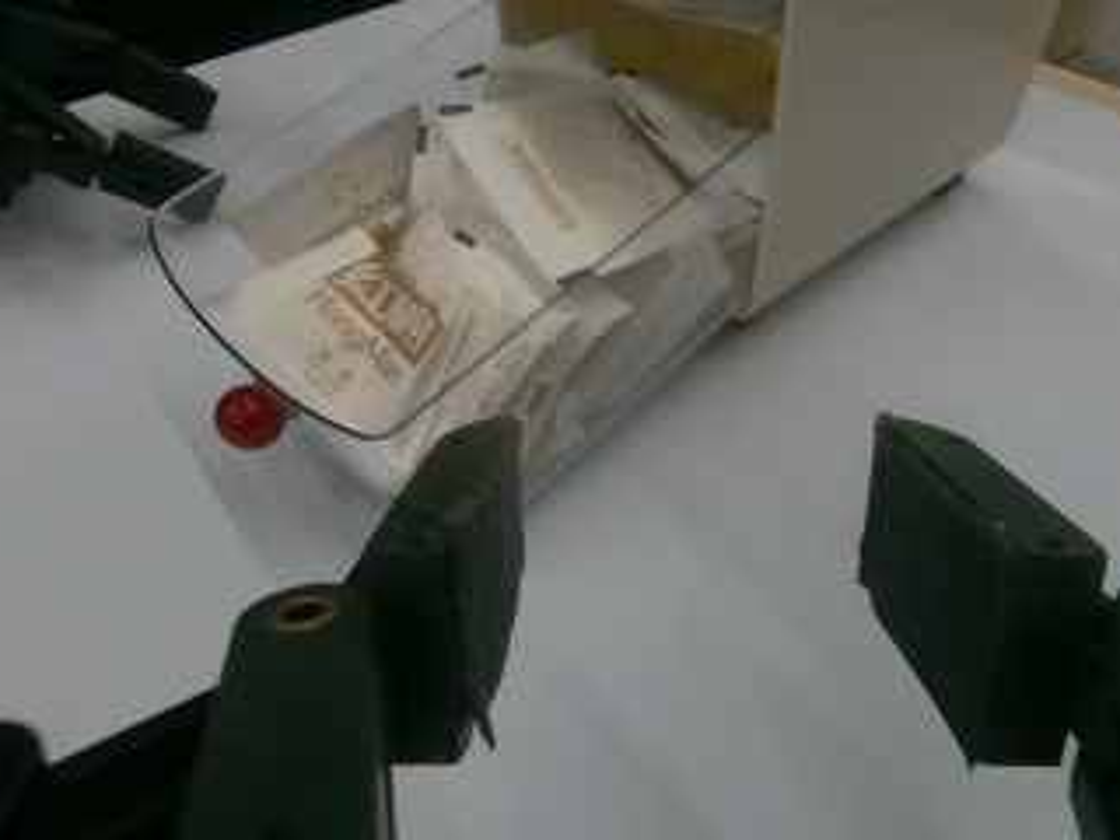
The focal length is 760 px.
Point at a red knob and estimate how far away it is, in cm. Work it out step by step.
Pixel: (250, 418)
Edge pixels: (223, 400), (278, 437)
Apparent span = sqrt((278 - 223)**2 + (437 - 400)**2) = 66 px
Actual span ~ 1.6 cm
Depth = focal length * actual span / apparent span = 760 * 1.6 / 66 = 18.4 cm
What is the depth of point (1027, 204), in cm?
30.5
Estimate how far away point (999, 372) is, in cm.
24.4
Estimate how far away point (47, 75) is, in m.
0.315
